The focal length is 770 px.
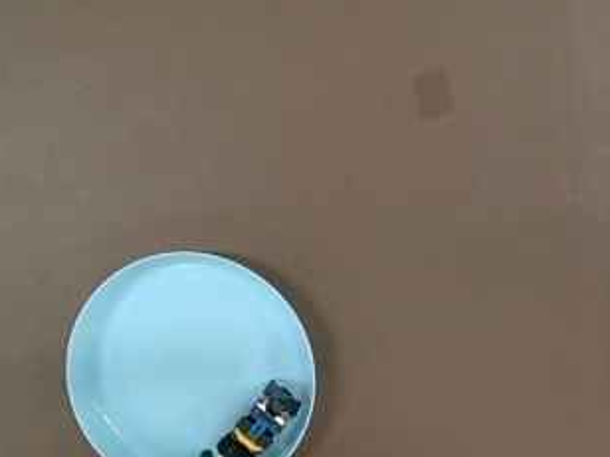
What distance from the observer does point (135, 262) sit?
0.573 m

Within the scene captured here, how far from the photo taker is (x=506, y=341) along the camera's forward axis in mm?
540

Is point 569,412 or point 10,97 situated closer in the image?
point 569,412

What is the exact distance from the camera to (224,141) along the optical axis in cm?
57.4

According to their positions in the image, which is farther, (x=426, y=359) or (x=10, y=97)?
(x=10, y=97)

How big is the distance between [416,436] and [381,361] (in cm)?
6.3

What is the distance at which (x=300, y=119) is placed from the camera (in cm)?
56.3

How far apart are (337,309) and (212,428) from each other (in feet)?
0.431

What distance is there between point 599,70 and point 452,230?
0.493 feet

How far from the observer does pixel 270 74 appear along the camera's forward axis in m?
0.566

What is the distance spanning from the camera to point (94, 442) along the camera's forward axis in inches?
22.99

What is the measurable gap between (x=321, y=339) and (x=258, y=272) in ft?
0.222

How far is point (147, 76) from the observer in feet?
1.913

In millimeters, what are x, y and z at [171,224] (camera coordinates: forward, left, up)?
(584, 96, 1)

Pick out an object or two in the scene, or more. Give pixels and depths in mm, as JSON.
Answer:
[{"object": "blue plate", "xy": [153, 361], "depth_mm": 588}]

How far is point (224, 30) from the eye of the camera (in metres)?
0.571

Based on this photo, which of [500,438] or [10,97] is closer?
[500,438]

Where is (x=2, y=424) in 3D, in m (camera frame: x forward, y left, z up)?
(0.616, 0.231, -0.153)
